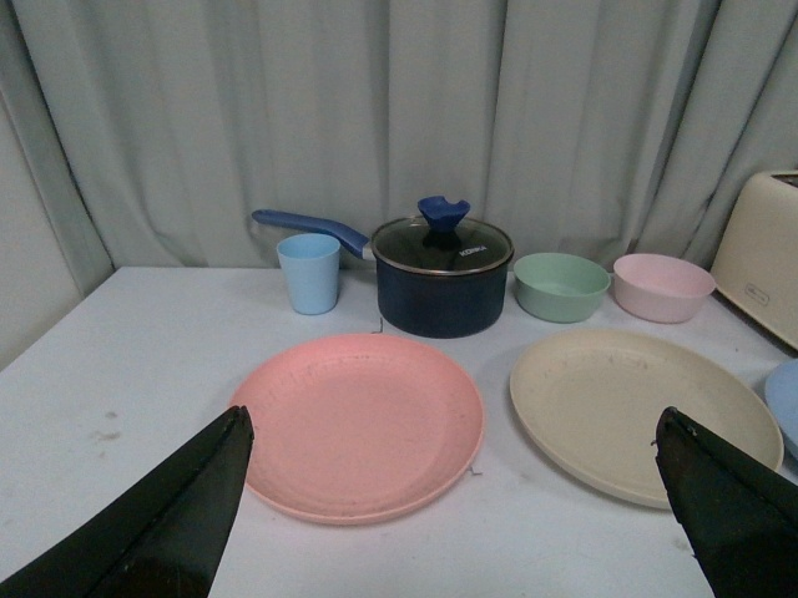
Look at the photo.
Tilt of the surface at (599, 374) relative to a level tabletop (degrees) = 1
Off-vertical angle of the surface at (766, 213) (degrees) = 2
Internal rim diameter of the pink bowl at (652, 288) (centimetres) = 11.3
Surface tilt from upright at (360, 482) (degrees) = 89
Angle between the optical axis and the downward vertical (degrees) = 60
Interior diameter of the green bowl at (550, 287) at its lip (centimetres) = 10.9
